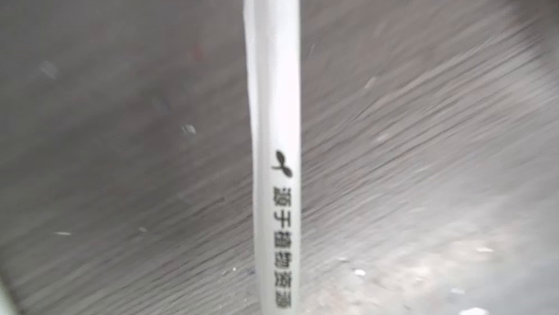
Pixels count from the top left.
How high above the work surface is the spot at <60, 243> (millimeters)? Its height is 0mm.
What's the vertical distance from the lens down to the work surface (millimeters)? The camera is at 136mm.
